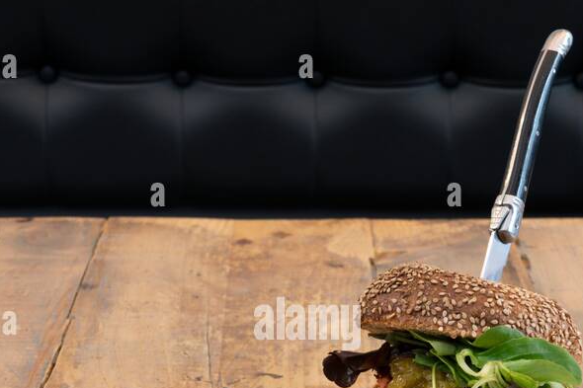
depth reading for pixel column 243, row 295: 50 in.
spatial distance pixel column 501, row 316 to pixel column 223, row 314: 12 in.
Euclidean distance the steak knife at column 522, row 157 to the top bun at column 461, row 307: 6 in.
greater camera distance (pixel column 223, row 314, the top bun at column 461, row 307): Pixel column 223, row 314.
straight-line distance pixel column 243, row 295 to the burger at column 461, row 385: 14 in.
lens-to-steak knife distance: 42 in.
